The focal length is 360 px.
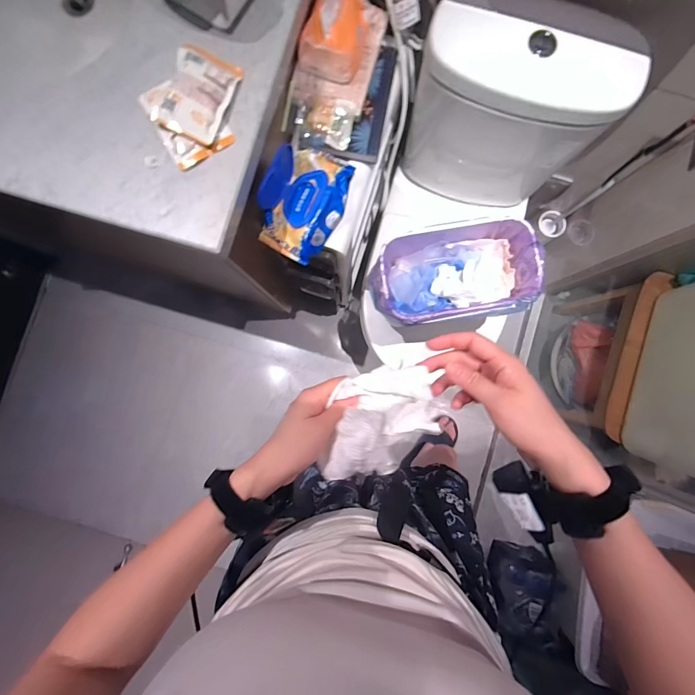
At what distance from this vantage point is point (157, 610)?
0.29m

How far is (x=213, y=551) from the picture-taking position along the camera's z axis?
312 millimetres

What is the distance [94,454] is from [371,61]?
63.05 inches

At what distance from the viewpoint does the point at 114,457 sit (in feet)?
4.66

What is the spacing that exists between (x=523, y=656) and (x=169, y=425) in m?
1.38

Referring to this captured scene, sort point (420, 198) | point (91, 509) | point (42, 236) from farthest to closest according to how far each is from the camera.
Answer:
point (91, 509), point (42, 236), point (420, 198)

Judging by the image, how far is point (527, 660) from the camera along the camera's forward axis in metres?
1.08

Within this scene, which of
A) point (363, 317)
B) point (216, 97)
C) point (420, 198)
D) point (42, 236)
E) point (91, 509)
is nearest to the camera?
point (216, 97)

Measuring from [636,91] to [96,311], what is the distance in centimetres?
167.8

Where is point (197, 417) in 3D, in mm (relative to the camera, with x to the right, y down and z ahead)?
(-564, 264, 1356)

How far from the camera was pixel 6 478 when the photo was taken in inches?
51.49

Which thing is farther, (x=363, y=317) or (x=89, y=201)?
(x=363, y=317)

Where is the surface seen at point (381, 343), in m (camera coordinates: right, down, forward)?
(0.087, -0.011, 0.910)

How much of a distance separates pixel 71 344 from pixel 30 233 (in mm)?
410

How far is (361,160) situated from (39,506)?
165.4 centimetres

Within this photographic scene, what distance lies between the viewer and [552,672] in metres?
1.05

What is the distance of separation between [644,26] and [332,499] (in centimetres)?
92.2

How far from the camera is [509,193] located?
96.1 centimetres

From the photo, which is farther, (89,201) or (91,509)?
(91,509)

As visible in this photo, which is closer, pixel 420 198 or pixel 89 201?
pixel 89 201

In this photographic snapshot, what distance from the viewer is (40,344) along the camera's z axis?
1.38 meters

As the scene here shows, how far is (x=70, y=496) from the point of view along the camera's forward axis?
55.36 inches

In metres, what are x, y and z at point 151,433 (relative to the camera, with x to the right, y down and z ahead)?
(-0.760, 0.335, 1.396)
